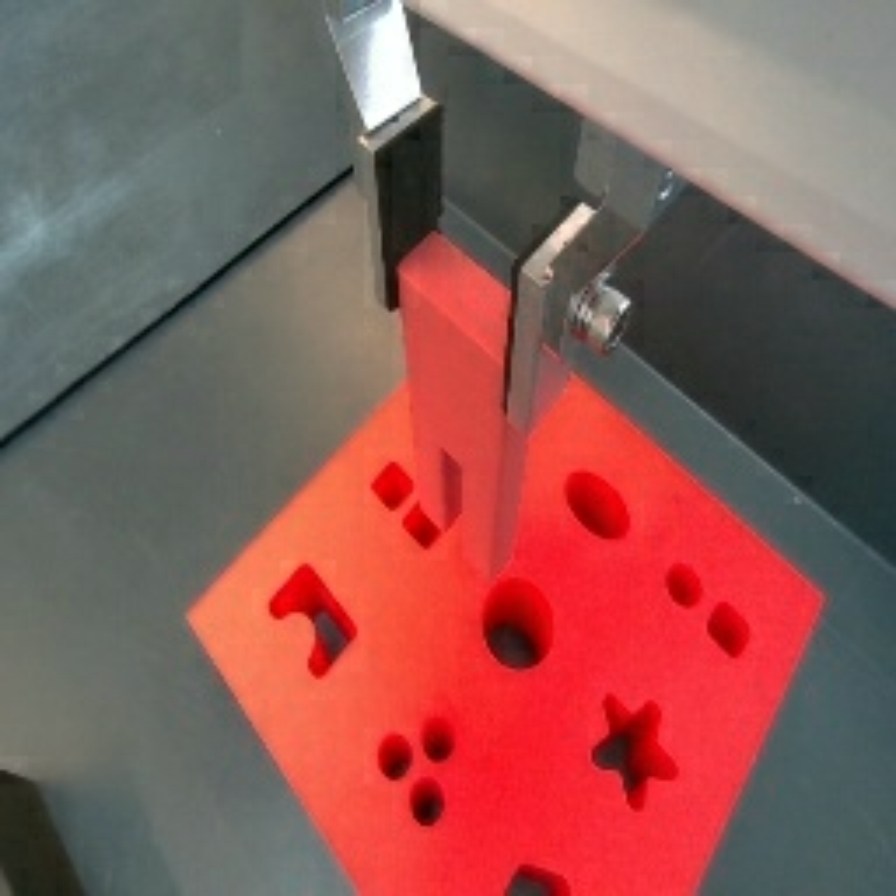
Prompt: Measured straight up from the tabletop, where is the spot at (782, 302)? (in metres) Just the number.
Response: 0.081

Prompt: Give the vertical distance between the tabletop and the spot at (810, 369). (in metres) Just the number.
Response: 0.061

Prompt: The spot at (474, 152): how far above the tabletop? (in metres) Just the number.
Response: 0.046

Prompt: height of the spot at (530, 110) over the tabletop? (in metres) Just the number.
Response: 0.090

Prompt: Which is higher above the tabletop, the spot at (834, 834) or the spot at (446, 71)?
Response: spot at (446, 71)

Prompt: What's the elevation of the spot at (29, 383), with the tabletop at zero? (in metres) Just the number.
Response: 0.015

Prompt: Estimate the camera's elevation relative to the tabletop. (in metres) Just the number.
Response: 0.311

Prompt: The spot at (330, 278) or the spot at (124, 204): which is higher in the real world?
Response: spot at (124, 204)

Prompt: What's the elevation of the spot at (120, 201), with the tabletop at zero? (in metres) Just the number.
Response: 0.050

